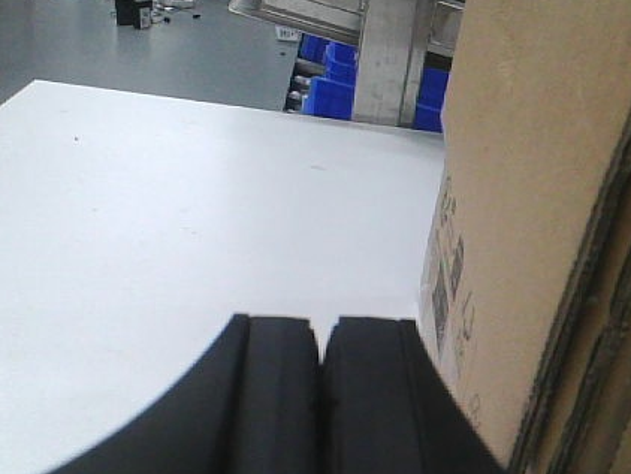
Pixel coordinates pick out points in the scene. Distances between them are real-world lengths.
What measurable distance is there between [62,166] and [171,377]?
25.7 centimetres

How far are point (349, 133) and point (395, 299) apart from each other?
0.272 meters

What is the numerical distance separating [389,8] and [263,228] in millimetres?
285

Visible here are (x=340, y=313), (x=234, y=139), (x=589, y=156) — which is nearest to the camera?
(x=589, y=156)

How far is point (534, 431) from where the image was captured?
0.191 m

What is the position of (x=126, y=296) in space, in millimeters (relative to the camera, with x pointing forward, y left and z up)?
(438, 112, -35)

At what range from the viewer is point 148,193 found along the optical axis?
1.818 ft

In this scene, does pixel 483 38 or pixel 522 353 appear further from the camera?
pixel 483 38

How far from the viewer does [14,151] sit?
0.581 m

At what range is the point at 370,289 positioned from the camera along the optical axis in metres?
0.482

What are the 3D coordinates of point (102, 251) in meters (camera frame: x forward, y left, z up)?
(0.477, 0.138, -0.010)

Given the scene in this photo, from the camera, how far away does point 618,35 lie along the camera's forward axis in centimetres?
14.9

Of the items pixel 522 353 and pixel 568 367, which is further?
pixel 522 353

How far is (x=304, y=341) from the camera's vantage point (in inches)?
4.14

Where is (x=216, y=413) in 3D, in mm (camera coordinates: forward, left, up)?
(84, 11, -20)

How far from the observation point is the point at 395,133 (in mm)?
723

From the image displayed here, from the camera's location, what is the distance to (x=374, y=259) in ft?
1.693

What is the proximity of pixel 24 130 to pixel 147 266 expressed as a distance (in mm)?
230

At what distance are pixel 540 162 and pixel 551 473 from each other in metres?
0.079

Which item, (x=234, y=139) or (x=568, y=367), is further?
(x=234, y=139)

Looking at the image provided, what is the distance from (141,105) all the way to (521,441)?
22.98 inches

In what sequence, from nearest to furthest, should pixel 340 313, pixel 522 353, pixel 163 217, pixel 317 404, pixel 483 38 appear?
pixel 317 404
pixel 522 353
pixel 483 38
pixel 340 313
pixel 163 217

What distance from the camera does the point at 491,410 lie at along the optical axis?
0.227 metres
